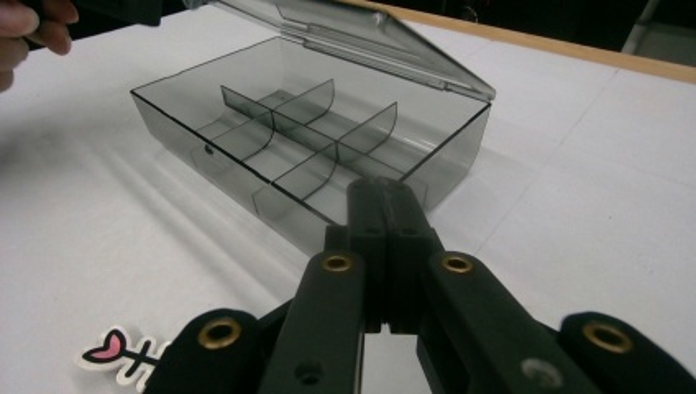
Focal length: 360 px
<question>how far away is the spot at pixel x=84, y=214 from the camera in this shot
(A) 0.416 meters
(B) 0.844 meters
(C) 0.101 meters
(D) 0.205 meters</question>
<answer>D</answer>
<question>closest to cam between the spot at pixel x=342, y=260 and the spot at pixel x=508, y=220?
(A) the spot at pixel x=508, y=220
(B) the spot at pixel x=342, y=260</question>
<answer>B</answer>
<question>Measure how much further back the spot at pixel x=219, y=120 is relative to the spot at pixel x=224, y=327.
(A) 0.626 meters
(B) 0.223 meters
(C) 0.373 meters</question>
<answer>B</answer>
<question>From where this photo was taken, how far away is the spot at pixel x=481, y=250?
(A) 0.176 meters
(B) 0.364 meters</question>
<answer>A</answer>
